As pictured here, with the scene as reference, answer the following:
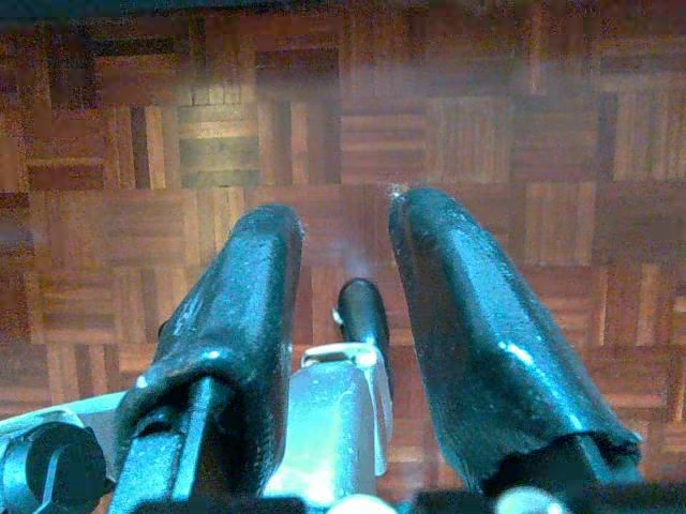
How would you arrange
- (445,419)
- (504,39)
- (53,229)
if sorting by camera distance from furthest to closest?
(53,229) > (504,39) > (445,419)

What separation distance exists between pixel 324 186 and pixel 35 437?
1.502ft

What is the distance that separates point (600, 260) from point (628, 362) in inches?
6.84

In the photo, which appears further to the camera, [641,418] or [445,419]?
[641,418]

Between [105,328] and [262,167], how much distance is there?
1.287ft

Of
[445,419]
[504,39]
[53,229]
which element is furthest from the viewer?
[53,229]

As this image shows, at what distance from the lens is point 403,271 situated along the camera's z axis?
91 millimetres

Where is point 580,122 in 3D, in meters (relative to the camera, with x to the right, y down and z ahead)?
(0.343, -0.177, 0.609)

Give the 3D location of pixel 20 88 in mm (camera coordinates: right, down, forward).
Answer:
(-509, -254, 694)

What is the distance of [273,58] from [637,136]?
536 mm

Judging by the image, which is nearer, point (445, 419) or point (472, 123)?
point (445, 419)

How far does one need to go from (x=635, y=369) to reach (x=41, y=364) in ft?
3.268

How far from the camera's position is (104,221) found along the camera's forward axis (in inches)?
27.91

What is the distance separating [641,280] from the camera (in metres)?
0.639

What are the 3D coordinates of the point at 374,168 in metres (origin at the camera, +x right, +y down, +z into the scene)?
(0.053, -0.118, 0.645)

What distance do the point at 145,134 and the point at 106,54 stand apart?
0.435 feet

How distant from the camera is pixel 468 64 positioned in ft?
1.996

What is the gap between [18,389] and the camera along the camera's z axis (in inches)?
30.71

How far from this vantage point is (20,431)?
1.119ft

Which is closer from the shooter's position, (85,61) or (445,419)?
(445,419)

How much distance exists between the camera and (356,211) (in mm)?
658

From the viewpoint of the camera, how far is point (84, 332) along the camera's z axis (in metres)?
0.746

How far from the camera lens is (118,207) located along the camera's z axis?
70.3cm
